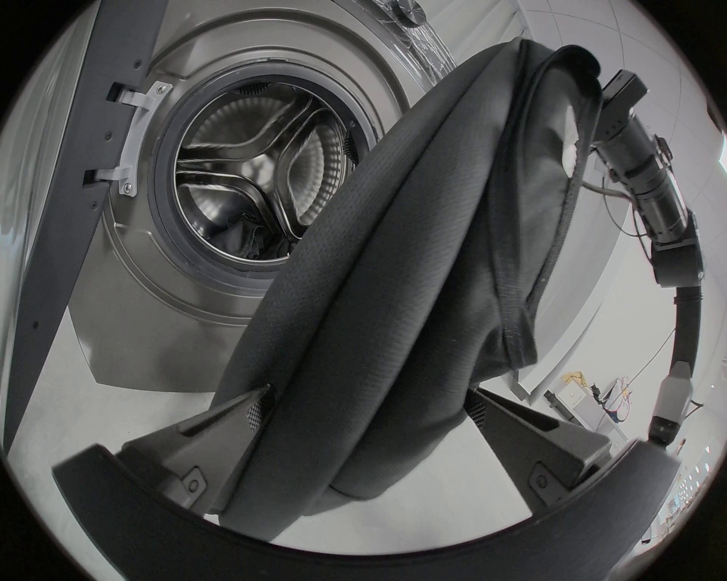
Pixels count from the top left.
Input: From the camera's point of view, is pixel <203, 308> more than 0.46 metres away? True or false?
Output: False
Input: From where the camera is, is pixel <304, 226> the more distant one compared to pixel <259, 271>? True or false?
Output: True
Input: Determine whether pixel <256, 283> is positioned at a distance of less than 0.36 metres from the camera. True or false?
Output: True
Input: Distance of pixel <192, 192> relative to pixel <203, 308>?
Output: 0.333 metres
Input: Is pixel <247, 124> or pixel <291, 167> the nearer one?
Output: Pixel <247, 124>
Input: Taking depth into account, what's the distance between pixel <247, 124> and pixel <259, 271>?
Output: 0.371 metres
